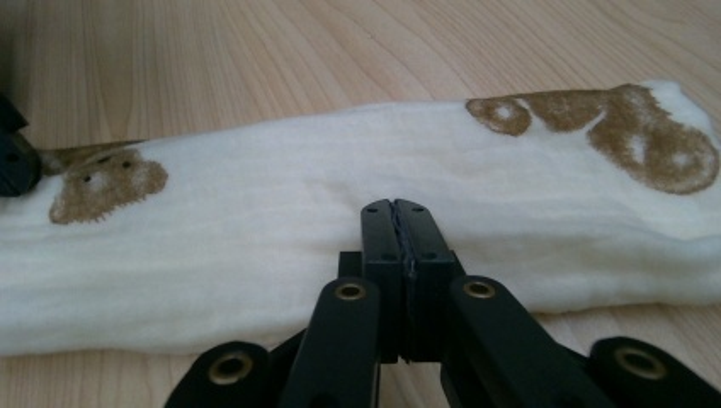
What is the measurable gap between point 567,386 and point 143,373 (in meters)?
0.107

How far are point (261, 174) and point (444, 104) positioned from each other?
2.55 inches

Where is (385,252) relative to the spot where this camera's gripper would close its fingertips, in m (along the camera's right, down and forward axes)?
(-0.004, 0.004, -0.035)

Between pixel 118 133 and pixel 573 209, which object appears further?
pixel 118 133

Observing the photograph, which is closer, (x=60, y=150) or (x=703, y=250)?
(x=703, y=250)

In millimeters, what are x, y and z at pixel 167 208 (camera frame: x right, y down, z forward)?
(-50, 1, 96)

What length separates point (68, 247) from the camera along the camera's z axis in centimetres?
9.3

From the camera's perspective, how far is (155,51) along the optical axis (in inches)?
6.66

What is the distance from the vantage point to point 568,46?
0.154 metres

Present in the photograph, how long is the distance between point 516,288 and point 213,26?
6.83 inches

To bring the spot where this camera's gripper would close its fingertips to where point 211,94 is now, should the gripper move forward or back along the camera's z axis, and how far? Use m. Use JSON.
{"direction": "forward", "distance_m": 0.041}

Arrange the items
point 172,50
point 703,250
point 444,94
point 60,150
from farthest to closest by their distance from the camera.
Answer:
point 172,50
point 444,94
point 60,150
point 703,250

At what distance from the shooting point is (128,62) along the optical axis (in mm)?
167

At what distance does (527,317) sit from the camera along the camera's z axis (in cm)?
6.0

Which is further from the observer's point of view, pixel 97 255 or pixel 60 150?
pixel 60 150

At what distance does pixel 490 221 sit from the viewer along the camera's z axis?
9.4cm

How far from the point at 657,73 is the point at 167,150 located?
0.179 meters

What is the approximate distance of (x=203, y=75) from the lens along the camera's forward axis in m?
0.159

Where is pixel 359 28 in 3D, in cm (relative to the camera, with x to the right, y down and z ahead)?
(0.0, -8.0, 16.8)

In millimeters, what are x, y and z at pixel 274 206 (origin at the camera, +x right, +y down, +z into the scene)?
(-23, 1, 99)

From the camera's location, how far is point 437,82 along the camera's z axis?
0.148 meters

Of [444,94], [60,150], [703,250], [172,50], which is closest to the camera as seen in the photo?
[703,250]

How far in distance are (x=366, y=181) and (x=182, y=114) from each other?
0.090m

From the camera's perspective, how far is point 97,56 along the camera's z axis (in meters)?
0.170

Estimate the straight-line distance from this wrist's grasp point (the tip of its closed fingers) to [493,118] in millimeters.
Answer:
48

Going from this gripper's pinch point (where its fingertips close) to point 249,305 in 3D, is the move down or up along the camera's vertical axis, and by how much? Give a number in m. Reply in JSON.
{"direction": "down", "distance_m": 0.018}

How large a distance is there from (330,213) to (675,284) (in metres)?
0.088
